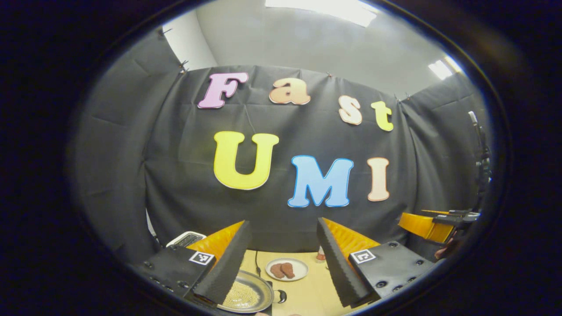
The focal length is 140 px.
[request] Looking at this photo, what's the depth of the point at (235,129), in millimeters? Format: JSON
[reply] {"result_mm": 748}
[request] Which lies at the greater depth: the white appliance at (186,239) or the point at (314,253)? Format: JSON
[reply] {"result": "point at (314,253)"}
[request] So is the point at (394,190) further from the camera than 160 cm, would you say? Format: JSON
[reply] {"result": false}
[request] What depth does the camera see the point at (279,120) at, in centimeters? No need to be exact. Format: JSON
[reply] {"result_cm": 78}
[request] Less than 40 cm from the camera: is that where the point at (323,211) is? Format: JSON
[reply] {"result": false}
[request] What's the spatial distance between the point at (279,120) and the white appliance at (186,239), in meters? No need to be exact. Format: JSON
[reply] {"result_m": 0.87}
